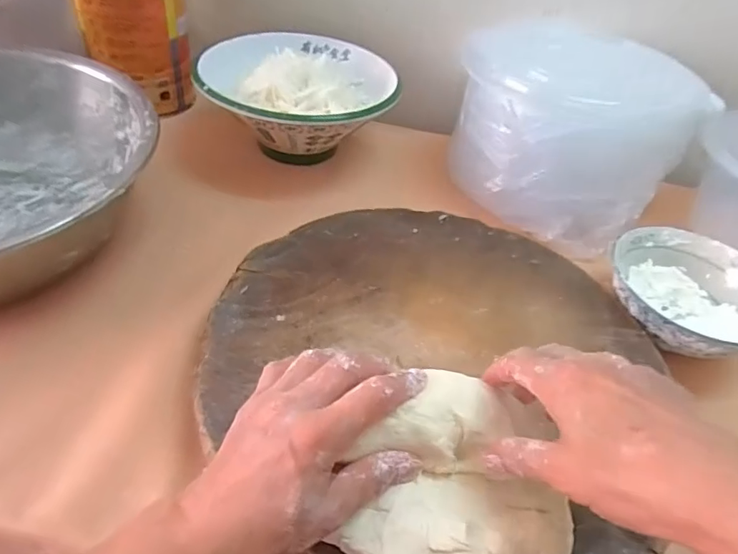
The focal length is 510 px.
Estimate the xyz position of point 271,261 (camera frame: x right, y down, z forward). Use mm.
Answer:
(-85, -13, 443)

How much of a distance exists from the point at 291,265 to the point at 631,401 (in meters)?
0.291

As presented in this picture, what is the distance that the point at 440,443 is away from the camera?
0.274 metres

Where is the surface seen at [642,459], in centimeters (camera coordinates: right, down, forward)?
(11.0, 7.3, 20.8)

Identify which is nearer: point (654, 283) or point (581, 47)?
point (654, 283)

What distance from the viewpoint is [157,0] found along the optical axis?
1.935 ft

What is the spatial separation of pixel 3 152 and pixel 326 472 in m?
0.555

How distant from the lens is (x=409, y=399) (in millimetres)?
275

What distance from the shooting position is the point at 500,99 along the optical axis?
1.762 ft

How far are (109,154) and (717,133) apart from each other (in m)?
0.657

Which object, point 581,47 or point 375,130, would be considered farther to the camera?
point 375,130

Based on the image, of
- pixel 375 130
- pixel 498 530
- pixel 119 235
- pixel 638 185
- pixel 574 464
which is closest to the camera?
pixel 574 464

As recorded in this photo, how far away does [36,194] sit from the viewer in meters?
0.532

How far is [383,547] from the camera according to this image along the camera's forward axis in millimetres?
264

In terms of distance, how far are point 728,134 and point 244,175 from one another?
1.724 feet

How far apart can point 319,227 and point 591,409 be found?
31.7 cm

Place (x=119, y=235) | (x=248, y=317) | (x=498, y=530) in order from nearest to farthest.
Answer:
(x=498, y=530) < (x=248, y=317) < (x=119, y=235)

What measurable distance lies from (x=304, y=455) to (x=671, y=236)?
453mm

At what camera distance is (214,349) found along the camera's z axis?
376 mm

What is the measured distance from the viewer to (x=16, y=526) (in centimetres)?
31.5

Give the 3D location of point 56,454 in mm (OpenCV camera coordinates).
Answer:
(-214, 121, 344)

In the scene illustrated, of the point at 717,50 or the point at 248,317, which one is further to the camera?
the point at 717,50

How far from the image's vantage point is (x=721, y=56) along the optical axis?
0.701 meters
